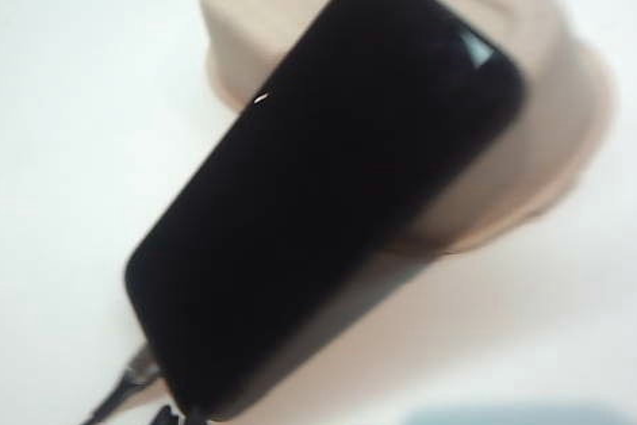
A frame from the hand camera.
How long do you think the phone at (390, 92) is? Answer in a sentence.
I'd guess 0.161 metres.
